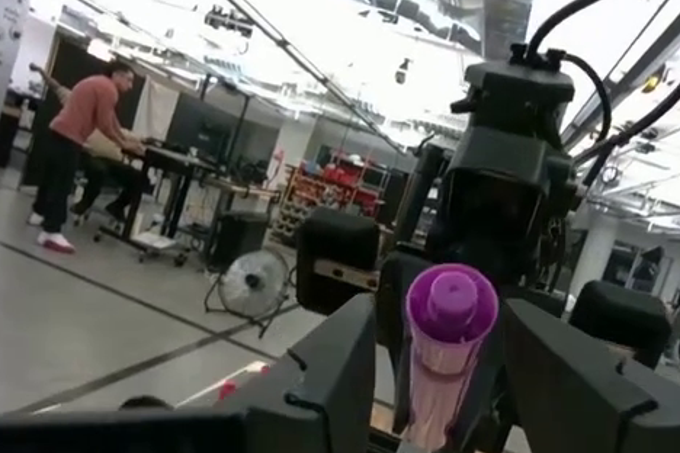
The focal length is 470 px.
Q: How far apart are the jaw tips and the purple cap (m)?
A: Around 0.008 m
